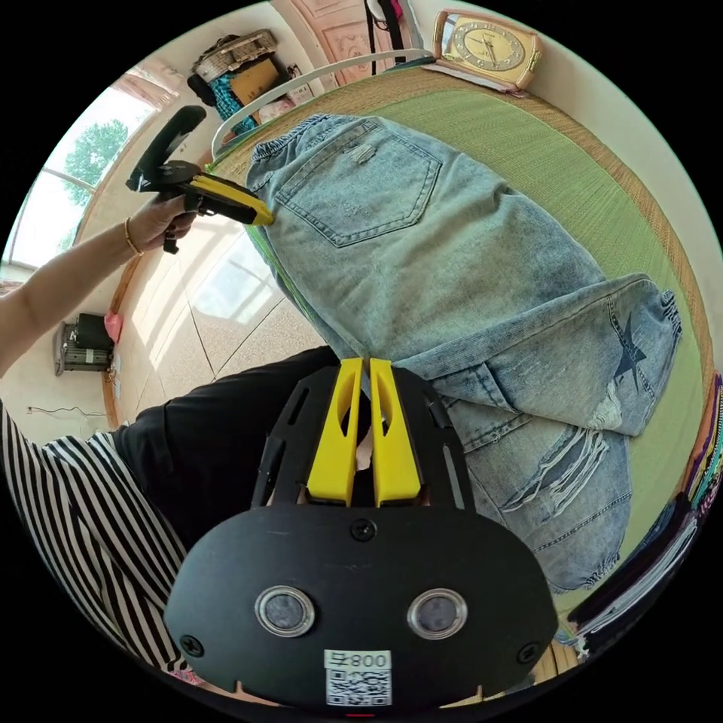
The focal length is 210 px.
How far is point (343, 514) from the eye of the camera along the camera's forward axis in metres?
0.047

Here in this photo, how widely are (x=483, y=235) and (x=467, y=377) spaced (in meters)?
0.120

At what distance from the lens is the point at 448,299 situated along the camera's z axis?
15.1 centimetres

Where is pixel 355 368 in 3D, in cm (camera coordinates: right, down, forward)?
(-0.5, 0.1, 10.7)

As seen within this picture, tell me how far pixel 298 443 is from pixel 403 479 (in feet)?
0.125

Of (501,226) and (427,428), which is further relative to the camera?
(501,226)

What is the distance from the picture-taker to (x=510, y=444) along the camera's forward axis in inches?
5.51

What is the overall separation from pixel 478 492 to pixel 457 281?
0.580ft

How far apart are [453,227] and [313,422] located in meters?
0.182

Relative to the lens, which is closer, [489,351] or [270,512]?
[270,512]

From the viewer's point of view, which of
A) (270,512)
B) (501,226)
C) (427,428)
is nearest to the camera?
(270,512)

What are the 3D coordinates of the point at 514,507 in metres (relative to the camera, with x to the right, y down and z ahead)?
(0.136, 0.128, 0.136)

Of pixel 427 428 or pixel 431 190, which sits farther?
pixel 431 190

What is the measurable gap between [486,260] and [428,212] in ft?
0.216

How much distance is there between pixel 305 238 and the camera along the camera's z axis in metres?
0.180

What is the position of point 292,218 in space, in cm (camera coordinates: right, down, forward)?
(-7.6, -15.6, 18.2)

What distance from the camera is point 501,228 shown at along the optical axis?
0.134 meters

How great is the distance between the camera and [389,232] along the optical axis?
0.161 meters

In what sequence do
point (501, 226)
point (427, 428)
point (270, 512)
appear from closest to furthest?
1. point (270, 512)
2. point (427, 428)
3. point (501, 226)

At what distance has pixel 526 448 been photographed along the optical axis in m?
0.136

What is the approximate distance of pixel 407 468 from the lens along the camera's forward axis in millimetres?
64

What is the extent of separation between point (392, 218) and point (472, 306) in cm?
10.5

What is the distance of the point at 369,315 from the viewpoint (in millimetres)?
163
